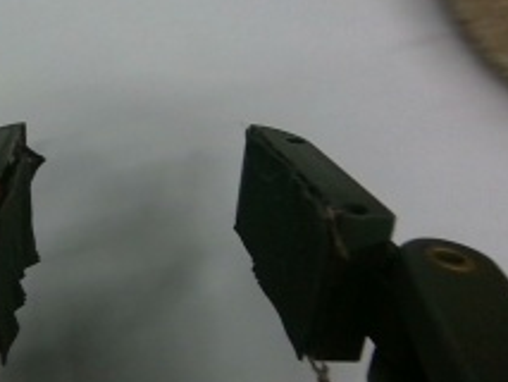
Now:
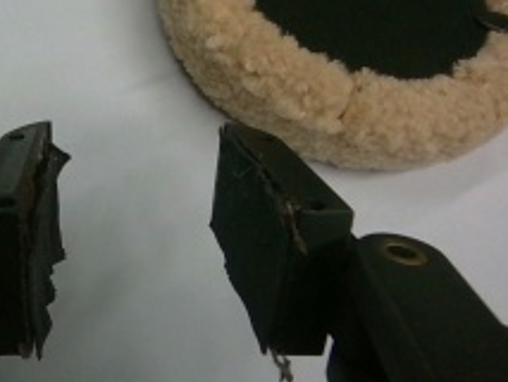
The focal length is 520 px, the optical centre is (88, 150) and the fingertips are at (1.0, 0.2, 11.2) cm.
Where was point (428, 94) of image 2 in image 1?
out of view
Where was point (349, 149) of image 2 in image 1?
out of view
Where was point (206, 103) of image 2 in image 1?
[487, 73]
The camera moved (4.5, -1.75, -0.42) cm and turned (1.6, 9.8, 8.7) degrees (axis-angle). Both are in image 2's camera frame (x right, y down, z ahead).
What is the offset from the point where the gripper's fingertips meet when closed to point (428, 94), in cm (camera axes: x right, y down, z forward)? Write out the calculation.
Same point in image 1: out of view, so can't triangulate
Depth by eye ≈ 14.8 cm
Right of the camera = (x − centre x) × depth ÷ focal length = (428 − 88) × 14.8 ÷ 520 = 9.7 cm
Down from the camera = (y − centre y) × depth ÷ focal length = (94 − 150) × 14.8 ÷ 520 = -1.6 cm
Offset = (right, down, depth) − fingertips = (9.7, -1.6, 14.8) − (1.0, 0.2, 11.2) = (8.7, -1.8, 3.6) cm
Is that point where the fingertips would close? no
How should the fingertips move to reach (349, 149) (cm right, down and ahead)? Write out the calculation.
Same point in image 1: out of view, so can't triangulate
Depth by eye ≈ 15.0 cm
Right of the camera = (x − centre x) × depth ÷ focal length = (349 − 88) × 15.0 ÷ 520 = 7.5 cm
Down from the camera = (y − centre y) × depth ÷ focal length = (149 − 150) × 15.0 ÷ 520 = 0.0 cm
Offset = (right, down, depth) − fingertips = (7.5, 0.0, 15.0) − (1.0, 0.2, 11.2) = (6.5, -0.2, 3.8) cm
Is that point where the fingertips would close? no
